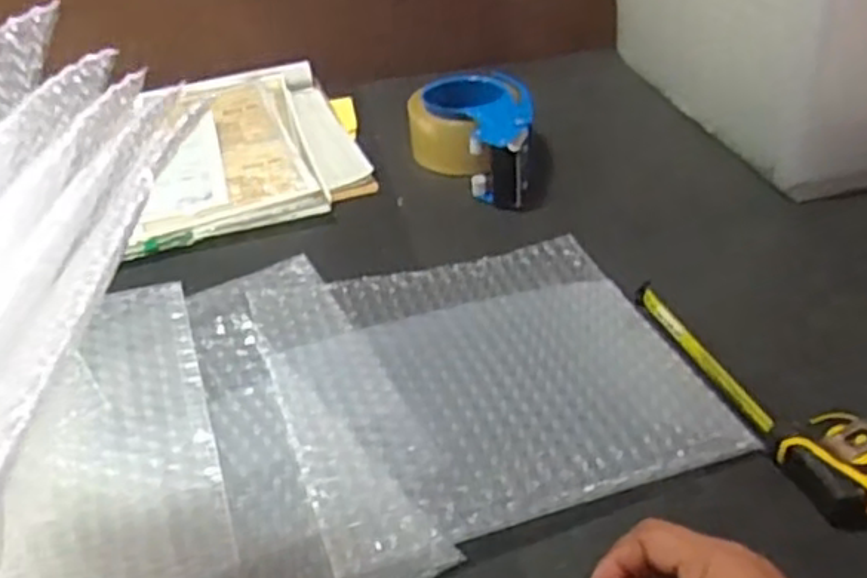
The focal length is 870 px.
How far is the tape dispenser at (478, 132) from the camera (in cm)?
76.8
